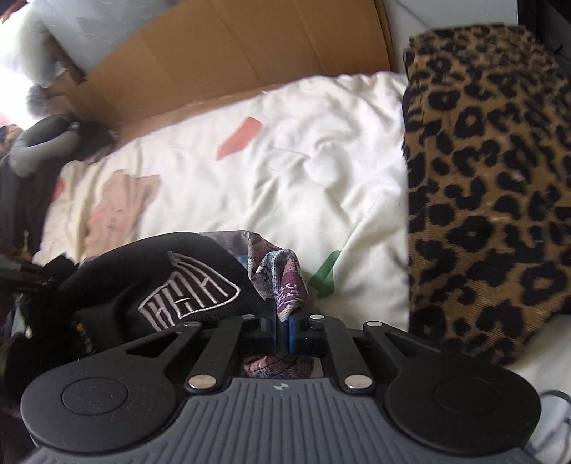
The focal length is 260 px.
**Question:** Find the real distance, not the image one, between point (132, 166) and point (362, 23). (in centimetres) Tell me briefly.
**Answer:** Close to 43.9cm.

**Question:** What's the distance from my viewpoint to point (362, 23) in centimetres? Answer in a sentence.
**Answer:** Point (362, 23) sits about 24.8cm away.

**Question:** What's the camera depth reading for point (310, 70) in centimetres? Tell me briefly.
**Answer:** Looks like 34.4cm.

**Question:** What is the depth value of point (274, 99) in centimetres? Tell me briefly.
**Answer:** About 32.5cm.

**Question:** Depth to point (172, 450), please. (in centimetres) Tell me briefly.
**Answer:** 3.4cm or so.

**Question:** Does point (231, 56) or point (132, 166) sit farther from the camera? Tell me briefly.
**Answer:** Point (132, 166).

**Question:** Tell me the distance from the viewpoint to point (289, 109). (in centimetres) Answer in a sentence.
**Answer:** I'd say 30.2cm.

